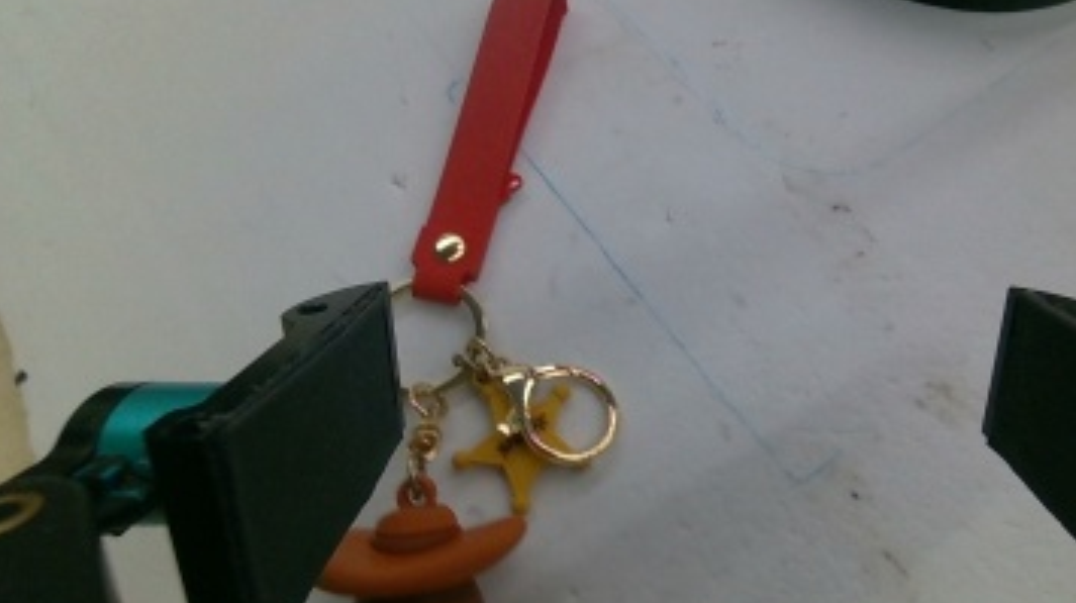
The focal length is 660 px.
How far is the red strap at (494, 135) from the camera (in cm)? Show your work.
True span ≈ 1.7 cm
Edge pixels: (459, 124), (520, 143)
Span in pixels = sqrt((520 - 459)^2 + (143 - 124)^2) = 64 px
Depth = focal length * true span / span in pixels = 660 * 1.7 / 64 = 17.5 cm
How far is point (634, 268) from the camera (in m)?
0.17
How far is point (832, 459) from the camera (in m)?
0.15
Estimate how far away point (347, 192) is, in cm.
17.9
